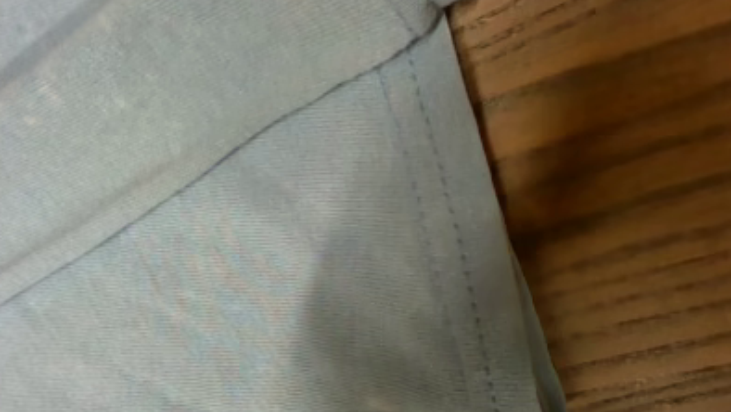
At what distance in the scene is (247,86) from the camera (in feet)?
0.427

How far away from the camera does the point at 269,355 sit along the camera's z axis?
0.481 feet

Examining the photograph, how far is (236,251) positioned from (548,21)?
8.3cm

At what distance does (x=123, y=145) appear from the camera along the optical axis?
0.462 ft

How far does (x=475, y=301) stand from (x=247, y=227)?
0.054 metres

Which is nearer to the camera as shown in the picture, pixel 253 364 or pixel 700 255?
pixel 700 255

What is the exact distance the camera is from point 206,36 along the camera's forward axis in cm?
12.9

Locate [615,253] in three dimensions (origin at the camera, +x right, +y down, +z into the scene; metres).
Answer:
(0.050, 0.010, 0.122)

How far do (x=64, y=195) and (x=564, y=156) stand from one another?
118mm

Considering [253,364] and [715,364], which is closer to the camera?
[715,364]

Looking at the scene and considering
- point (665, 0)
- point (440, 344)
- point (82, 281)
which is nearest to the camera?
point (665, 0)

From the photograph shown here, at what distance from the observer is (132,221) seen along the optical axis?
0.146m

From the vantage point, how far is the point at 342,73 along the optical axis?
0.124 meters

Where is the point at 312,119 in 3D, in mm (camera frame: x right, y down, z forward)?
(-11, -18, 129)

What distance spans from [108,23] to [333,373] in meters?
0.095

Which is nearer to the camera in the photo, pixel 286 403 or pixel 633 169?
pixel 633 169

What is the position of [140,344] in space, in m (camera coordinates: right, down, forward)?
(-0.059, 0.036, 0.155)

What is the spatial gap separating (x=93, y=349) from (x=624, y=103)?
14.2 cm

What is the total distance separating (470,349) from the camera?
0.132 metres

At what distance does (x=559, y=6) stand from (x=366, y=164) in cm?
4.8

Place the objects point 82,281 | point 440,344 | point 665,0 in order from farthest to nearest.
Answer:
point 82,281 > point 440,344 > point 665,0

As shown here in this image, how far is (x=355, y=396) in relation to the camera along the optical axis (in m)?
0.143

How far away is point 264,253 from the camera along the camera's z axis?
0.140 m
